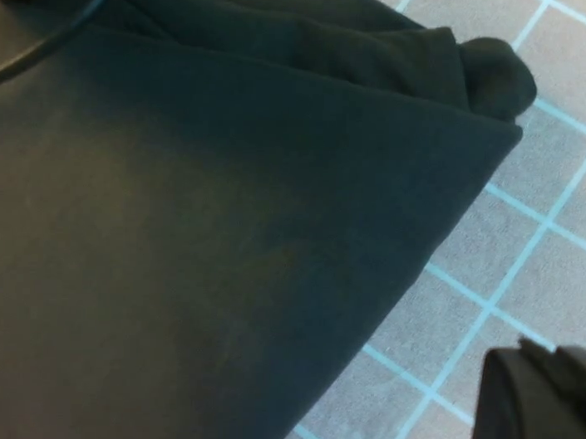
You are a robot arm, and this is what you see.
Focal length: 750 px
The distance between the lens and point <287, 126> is 28.5 cm.
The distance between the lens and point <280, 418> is 26.7 cm.
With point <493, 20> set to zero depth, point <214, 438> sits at -4.8 cm.
